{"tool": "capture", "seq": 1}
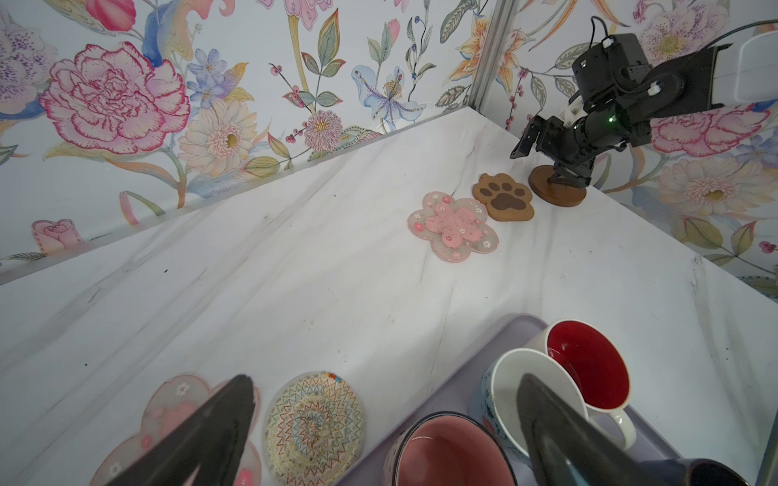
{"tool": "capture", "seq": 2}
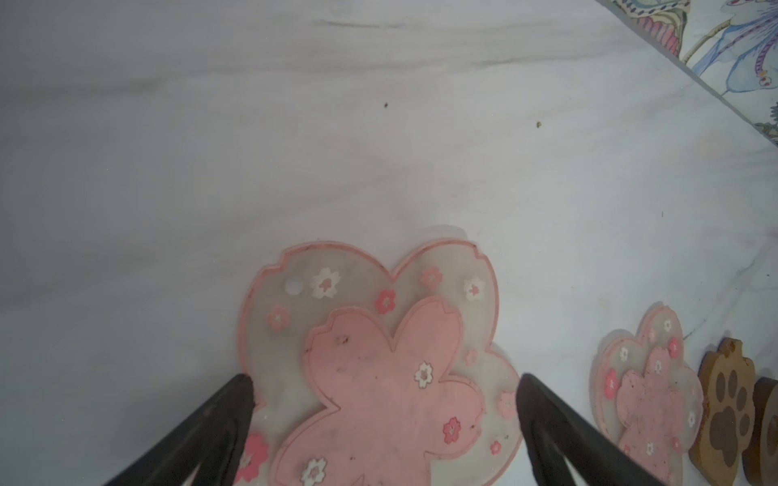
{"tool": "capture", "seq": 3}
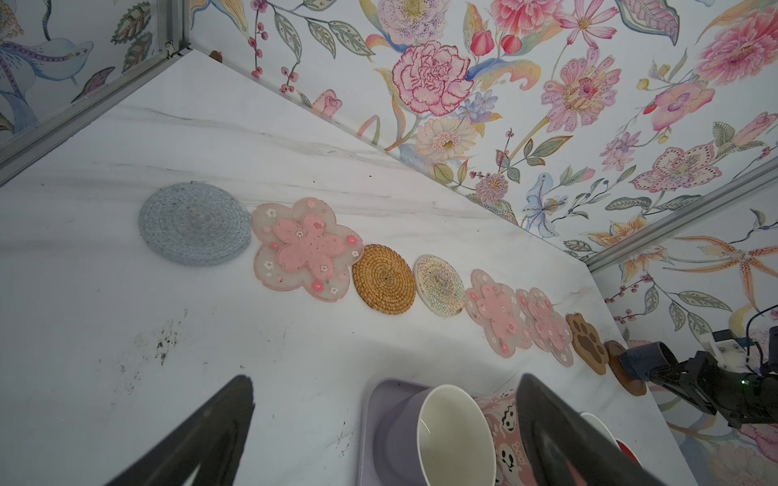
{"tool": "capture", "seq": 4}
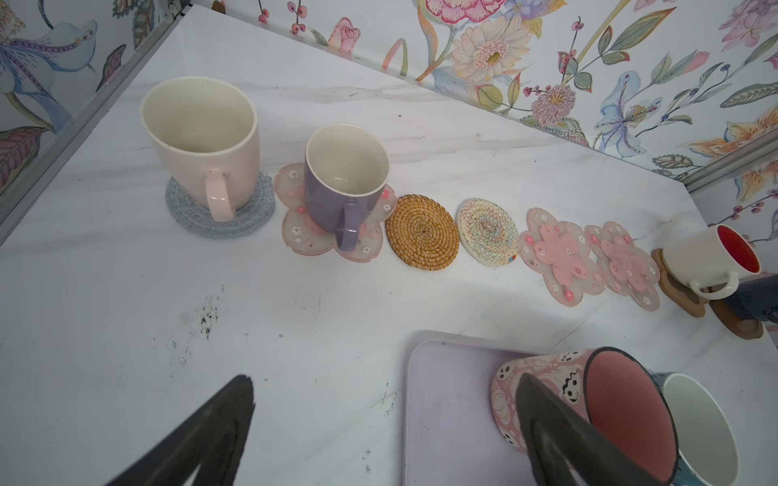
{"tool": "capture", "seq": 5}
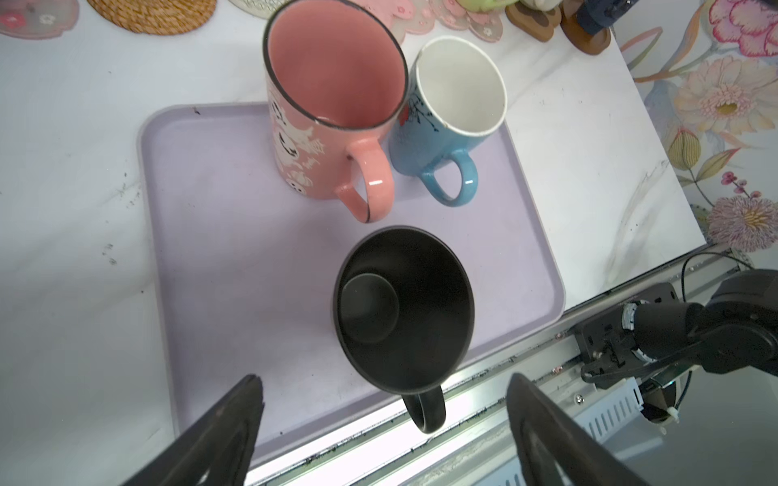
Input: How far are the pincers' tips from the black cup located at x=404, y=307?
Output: 0.153 m
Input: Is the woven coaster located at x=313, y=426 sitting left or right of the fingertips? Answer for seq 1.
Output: left
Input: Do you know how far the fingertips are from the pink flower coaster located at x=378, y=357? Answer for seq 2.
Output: 0.026 m
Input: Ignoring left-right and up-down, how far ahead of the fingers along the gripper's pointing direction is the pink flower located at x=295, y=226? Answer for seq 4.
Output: 0.228 m
